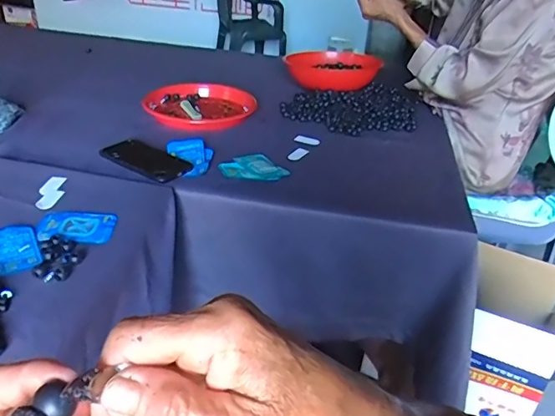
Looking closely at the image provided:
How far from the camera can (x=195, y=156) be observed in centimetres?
83.6

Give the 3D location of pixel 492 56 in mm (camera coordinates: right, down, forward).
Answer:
(429, -302, 945)

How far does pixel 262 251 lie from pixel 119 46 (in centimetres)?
104.2

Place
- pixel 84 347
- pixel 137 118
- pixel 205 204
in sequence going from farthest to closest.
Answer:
pixel 137 118
pixel 205 204
pixel 84 347

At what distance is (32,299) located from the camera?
51.5cm

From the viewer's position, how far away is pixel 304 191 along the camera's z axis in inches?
32.02

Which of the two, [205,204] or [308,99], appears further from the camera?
[308,99]

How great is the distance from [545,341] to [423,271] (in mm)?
313

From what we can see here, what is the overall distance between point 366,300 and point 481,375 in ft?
1.122

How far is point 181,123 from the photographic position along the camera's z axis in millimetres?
964

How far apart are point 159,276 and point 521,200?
0.834 m

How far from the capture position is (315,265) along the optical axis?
791mm

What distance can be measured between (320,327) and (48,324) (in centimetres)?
50.3

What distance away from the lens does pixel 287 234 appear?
761mm

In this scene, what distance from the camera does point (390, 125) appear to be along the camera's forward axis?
1037 millimetres

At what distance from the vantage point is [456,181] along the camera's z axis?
844mm

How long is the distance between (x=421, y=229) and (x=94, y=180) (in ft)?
1.650

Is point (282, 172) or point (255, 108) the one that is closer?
point (282, 172)

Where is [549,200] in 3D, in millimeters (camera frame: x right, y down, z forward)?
(602, -18, 1048)

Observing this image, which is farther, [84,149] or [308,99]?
[308,99]

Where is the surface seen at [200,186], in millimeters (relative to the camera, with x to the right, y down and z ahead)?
(-125, -34, 766)

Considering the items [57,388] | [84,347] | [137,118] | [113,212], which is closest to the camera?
[57,388]

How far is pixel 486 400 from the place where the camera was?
97.4 cm
